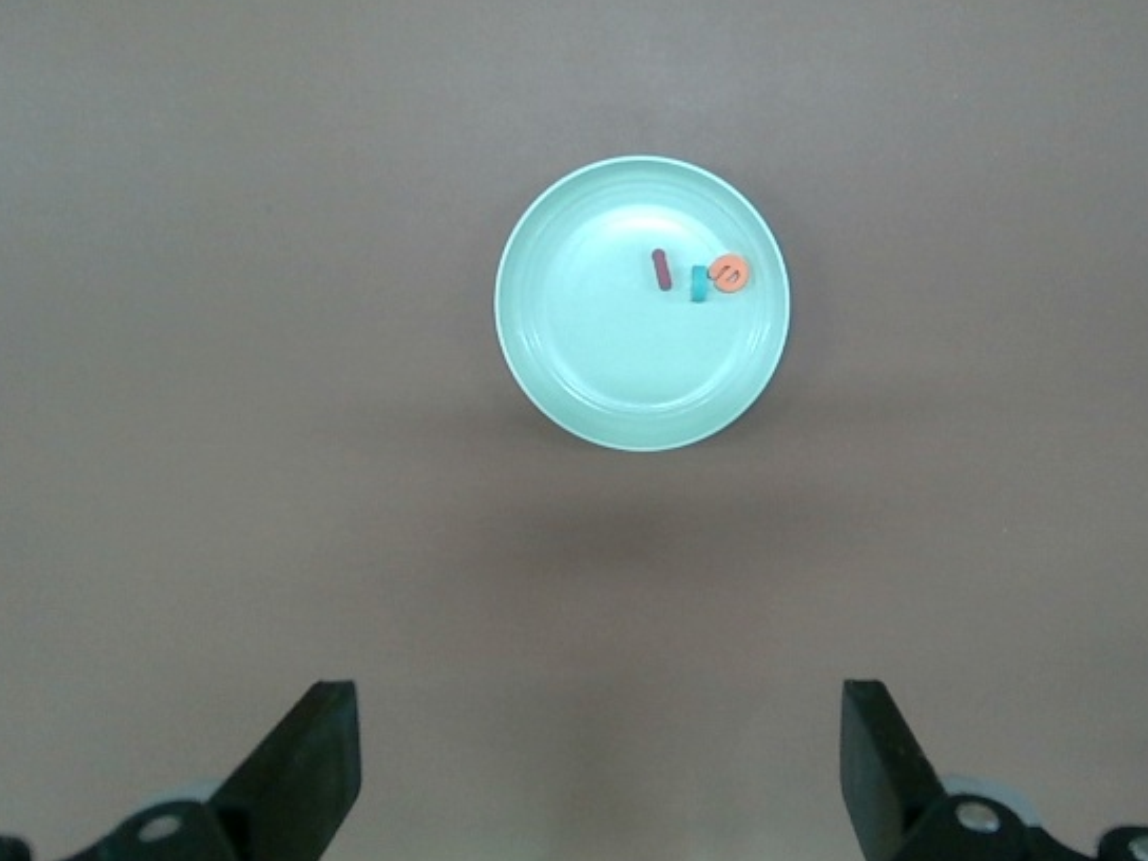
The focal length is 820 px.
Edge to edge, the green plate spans 7.8 inches.
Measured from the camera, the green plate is 22.4 inches away.
